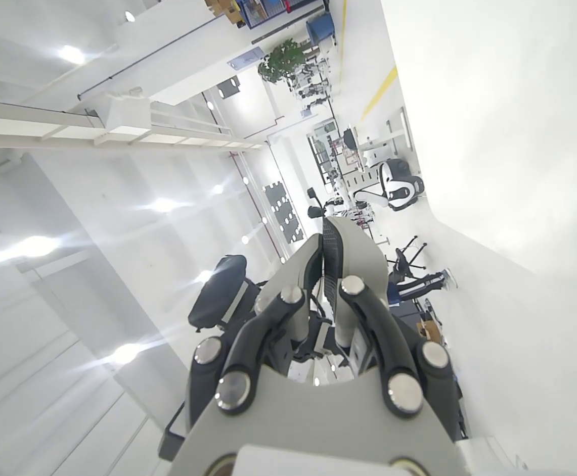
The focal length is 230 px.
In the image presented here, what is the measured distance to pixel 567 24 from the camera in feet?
0.44

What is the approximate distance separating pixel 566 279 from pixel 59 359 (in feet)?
17.45

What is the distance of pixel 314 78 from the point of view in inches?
211.42

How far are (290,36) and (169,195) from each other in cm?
405.5

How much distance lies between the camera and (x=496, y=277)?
1501 millimetres

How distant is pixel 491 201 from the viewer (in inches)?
11.35

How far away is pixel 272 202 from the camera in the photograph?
7938mm

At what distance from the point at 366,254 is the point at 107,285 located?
17.430 ft

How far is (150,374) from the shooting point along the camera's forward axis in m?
4.53

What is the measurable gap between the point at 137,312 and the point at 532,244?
5.46m

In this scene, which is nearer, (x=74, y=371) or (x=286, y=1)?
(x=286, y=1)

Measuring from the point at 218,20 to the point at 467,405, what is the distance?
7.75 meters

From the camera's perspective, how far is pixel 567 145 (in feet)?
0.53

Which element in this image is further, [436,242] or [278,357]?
[436,242]

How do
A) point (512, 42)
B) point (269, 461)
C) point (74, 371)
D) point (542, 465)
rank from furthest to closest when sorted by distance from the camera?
1. point (74, 371)
2. point (542, 465)
3. point (512, 42)
4. point (269, 461)

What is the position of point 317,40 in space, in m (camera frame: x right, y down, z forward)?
(0.538, -3.452, 3.793)

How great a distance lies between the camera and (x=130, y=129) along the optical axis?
4.39 meters

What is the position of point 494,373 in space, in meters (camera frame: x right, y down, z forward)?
(2.135, 1.404, 2.071)

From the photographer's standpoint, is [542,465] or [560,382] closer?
[560,382]

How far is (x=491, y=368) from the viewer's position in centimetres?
212.1

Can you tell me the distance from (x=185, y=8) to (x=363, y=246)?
569.1cm

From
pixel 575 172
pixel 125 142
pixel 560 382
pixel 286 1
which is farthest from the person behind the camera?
pixel 125 142

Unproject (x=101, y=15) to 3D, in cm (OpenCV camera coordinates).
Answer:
(-318.9, -388.7, 432.0)
